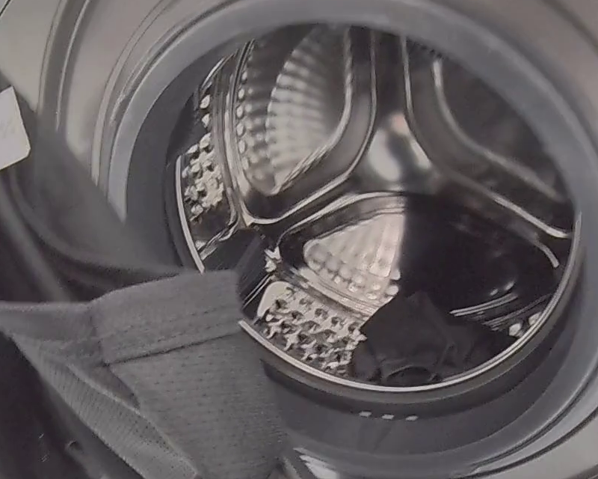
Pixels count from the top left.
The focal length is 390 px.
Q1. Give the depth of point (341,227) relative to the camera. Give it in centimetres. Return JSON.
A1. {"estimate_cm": 54.7}

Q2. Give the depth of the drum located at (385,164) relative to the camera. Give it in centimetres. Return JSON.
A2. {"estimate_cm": 46.5}

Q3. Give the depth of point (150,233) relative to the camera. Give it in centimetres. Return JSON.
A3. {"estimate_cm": 29.4}

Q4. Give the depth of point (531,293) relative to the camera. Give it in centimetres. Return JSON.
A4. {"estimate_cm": 47.1}

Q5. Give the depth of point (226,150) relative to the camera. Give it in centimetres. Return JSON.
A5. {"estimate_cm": 55.0}

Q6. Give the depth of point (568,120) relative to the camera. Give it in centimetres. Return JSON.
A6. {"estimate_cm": 13.2}

